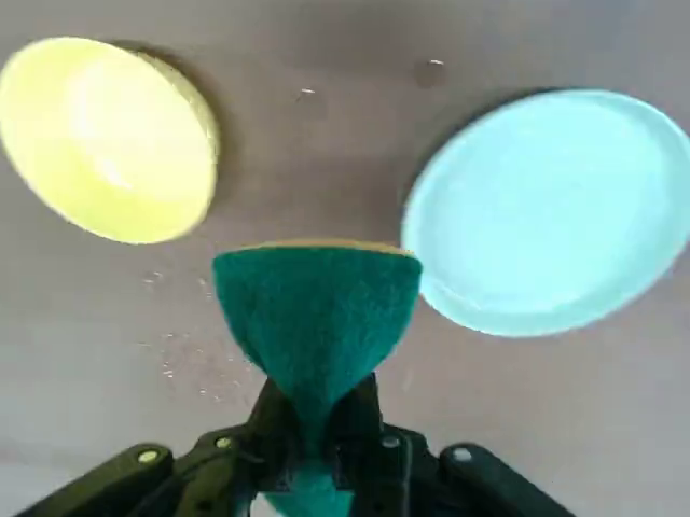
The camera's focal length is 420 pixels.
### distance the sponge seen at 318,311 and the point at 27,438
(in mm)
About 579mm, straight-line.

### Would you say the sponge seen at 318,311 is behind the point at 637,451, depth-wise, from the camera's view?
No

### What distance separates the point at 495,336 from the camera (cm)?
Depth: 35.5cm.

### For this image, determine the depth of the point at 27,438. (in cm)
Maybe 50.4cm.

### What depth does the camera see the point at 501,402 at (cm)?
Close to 40.3cm.

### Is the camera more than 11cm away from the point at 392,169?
Yes

